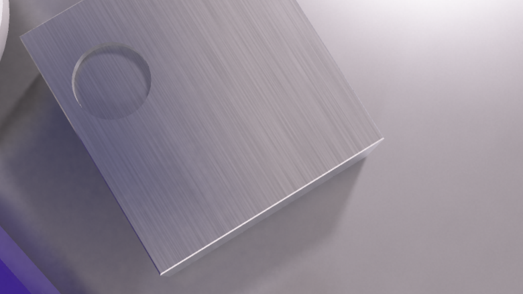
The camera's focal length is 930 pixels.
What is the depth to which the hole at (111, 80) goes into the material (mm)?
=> 5 millimeters.
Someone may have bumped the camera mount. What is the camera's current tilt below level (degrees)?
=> 81 deg.
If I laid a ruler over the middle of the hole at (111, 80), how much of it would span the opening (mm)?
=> 31 millimeters.
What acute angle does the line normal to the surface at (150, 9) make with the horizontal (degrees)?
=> 90 deg.
